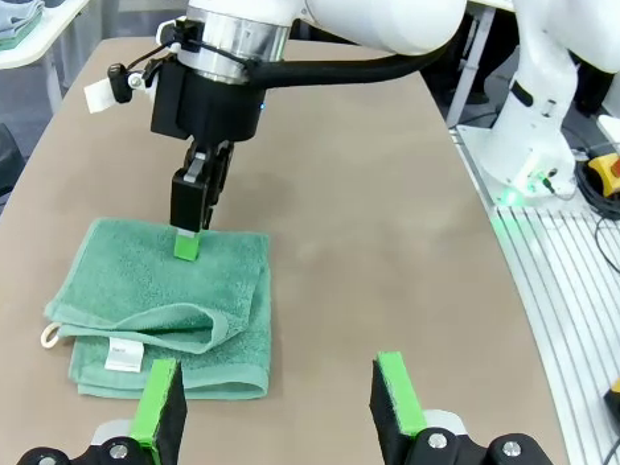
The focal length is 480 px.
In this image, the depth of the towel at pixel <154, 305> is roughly 41.7 cm.
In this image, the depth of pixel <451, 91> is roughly 255.5 cm.
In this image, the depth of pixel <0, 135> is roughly 131.0 cm.
